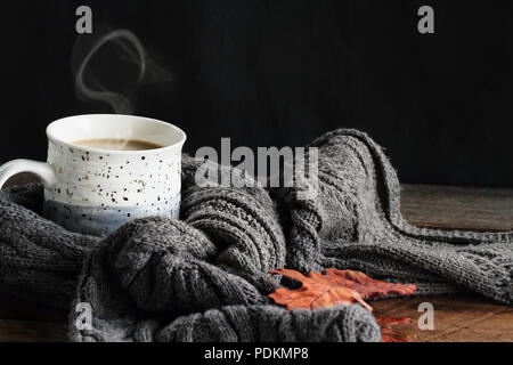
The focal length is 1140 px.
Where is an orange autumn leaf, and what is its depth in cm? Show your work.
Position in the image: (333, 289)
Edge pixels: (269, 294), (415, 288)
Size in pixels = sqrt((415 - 269)^2 + (294 - 288)^2) = 146 px
Real size: about 9.1 cm
Depth = focal length * real size / size in pixels = 1140 * 9.1 / 146 = 71.1 cm
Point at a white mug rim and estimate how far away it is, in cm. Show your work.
Position in the image: (115, 152)
Edge pixels: (46, 131), (186, 138)
Size in pixels = sqrt((186 - 46)^2 + (138 - 131)^2) = 140 px
Real size: about 8.9 cm
Depth = focal length * real size / size in pixels = 1140 * 8.9 / 140 = 72.5 cm
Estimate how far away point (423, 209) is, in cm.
95.8
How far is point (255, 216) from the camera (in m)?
0.731
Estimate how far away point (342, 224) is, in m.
0.815
